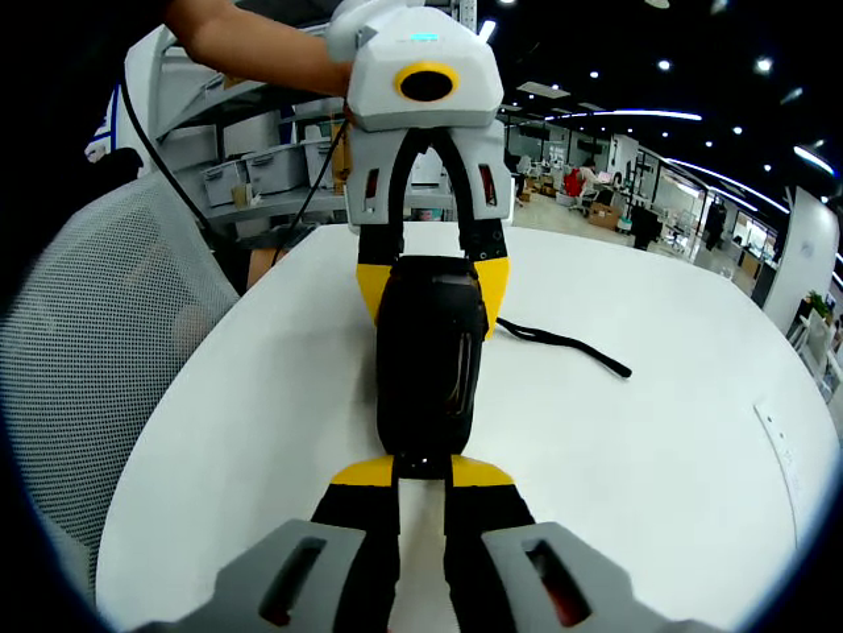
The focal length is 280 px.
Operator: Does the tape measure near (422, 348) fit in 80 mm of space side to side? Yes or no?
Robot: yes
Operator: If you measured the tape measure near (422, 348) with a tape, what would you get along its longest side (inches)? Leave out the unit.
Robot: 3.5
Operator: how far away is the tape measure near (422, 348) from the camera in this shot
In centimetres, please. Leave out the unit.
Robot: 10.6
